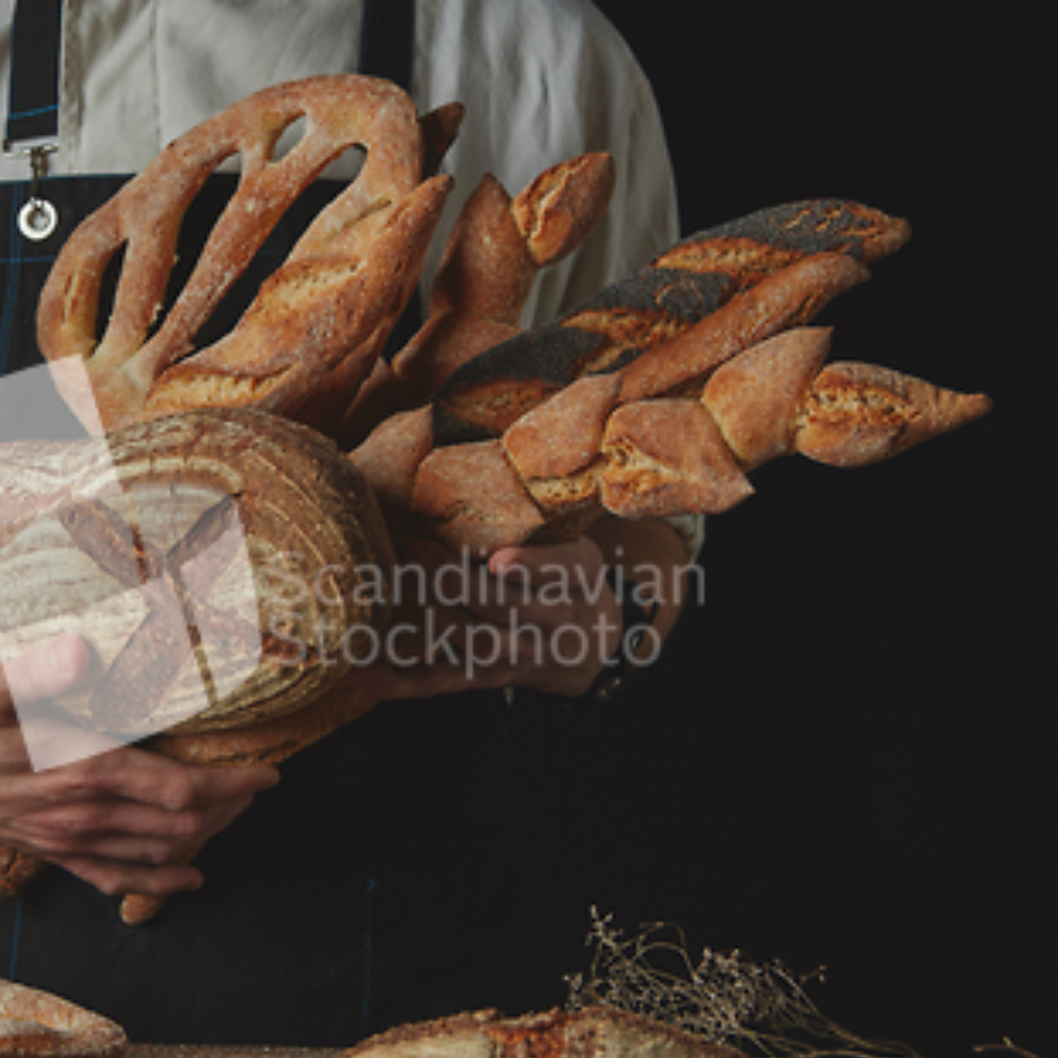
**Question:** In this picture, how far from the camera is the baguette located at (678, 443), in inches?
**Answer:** 33.5 in.

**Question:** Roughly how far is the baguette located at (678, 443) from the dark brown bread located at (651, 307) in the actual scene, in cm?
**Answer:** 12.4 cm.

